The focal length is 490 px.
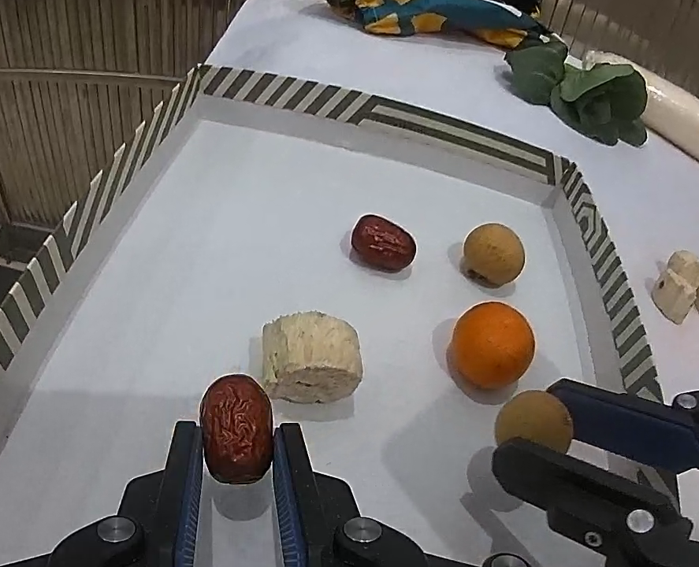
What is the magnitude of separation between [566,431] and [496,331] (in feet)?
0.155

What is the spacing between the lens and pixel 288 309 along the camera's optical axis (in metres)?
0.182

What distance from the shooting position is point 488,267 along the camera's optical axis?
0.207 m

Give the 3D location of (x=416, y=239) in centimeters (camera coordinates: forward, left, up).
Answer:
(22.7, -3.2, 2.1)

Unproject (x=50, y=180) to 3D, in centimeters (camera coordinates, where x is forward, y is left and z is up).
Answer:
(91.0, 64.6, 24.5)

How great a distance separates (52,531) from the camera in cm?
10.5

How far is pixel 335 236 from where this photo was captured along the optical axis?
0.216 metres

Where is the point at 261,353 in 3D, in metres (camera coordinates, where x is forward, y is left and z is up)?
(0.166, 0.031, -0.024)

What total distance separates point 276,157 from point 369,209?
0.191 ft

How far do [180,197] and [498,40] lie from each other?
452mm

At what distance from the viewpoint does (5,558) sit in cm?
9.4

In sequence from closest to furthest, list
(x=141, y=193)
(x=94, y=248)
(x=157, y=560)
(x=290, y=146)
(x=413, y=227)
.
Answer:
(x=157, y=560), (x=94, y=248), (x=141, y=193), (x=413, y=227), (x=290, y=146)

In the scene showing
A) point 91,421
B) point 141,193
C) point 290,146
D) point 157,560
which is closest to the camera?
point 157,560

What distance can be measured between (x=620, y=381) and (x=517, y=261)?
68 mm

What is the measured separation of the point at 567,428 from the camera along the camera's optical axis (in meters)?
0.128

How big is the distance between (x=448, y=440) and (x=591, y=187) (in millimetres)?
252

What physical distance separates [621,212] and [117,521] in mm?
355

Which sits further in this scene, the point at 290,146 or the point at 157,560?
the point at 290,146

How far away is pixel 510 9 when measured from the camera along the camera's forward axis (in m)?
0.457

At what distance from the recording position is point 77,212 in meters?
0.147

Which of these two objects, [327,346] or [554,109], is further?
[554,109]

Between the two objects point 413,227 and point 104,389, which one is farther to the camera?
point 413,227

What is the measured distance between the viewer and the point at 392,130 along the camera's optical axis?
262mm
